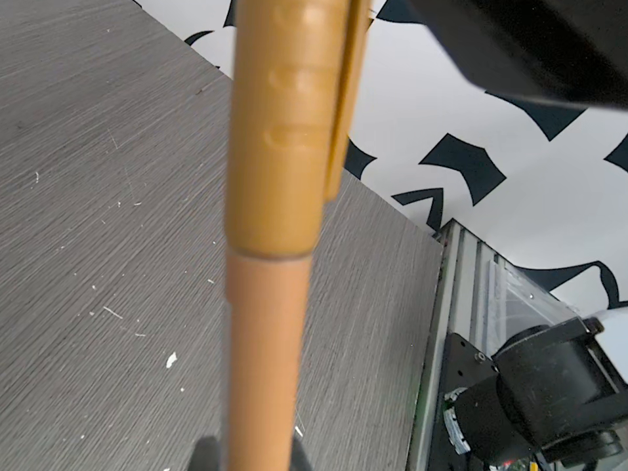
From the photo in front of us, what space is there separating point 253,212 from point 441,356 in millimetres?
490

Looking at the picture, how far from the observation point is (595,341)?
0.355 meters

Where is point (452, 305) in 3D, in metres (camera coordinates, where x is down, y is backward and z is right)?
(0.077, -0.571, 0.160)

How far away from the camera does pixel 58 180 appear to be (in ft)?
1.180

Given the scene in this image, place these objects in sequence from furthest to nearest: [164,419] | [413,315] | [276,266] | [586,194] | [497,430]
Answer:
[586,194], [413,315], [497,430], [164,419], [276,266]

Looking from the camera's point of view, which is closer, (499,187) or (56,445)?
(56,445)

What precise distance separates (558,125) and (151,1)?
59.9cm

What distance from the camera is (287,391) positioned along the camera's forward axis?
63mm

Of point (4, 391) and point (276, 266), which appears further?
point (4, 391)

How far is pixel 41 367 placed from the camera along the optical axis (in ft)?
0.899

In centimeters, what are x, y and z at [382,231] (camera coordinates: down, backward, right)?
(-0.7, -58.9, 8.2)

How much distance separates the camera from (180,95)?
52.6cm

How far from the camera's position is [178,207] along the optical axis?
42.1 cm

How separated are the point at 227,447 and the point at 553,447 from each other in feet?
1.223

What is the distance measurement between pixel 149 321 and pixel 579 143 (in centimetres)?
54.5

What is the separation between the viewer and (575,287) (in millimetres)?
701

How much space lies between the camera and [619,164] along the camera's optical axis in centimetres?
59.8

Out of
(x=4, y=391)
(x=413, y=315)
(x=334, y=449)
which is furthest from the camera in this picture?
(x=413, y=315)

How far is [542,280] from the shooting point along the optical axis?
0.709m

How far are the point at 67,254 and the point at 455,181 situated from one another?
527 millimetres

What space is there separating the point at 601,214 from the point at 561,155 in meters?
0.095

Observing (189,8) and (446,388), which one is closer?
(446,388)

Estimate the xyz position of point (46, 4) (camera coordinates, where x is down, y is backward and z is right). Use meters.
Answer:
(-0.267, -0.485, -0.332)
